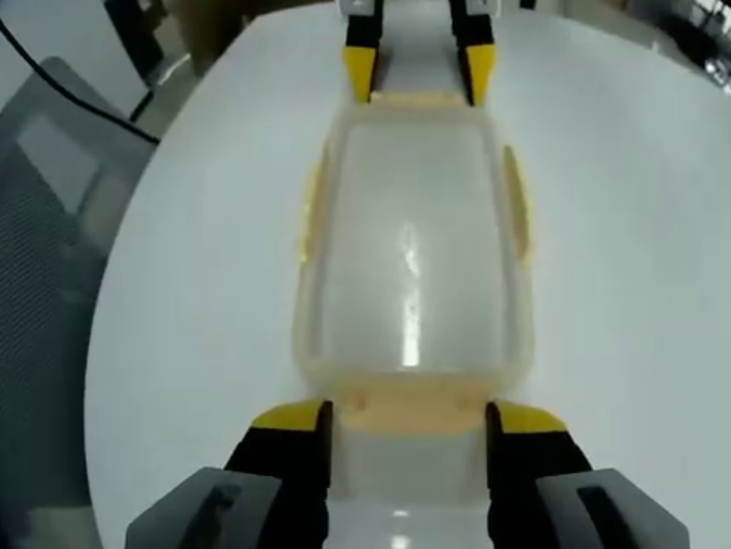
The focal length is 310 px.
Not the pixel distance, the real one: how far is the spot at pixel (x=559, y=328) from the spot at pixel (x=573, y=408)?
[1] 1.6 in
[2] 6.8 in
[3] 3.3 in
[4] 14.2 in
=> 1
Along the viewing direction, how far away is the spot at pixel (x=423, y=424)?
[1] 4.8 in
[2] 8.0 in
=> 1
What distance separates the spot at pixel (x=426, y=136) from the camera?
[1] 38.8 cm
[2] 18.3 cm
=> 2
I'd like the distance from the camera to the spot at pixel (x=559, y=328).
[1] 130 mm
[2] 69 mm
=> 1
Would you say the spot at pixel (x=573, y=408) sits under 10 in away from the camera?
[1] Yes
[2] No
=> 1
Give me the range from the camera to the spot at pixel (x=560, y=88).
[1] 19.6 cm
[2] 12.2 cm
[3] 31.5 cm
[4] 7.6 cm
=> 1
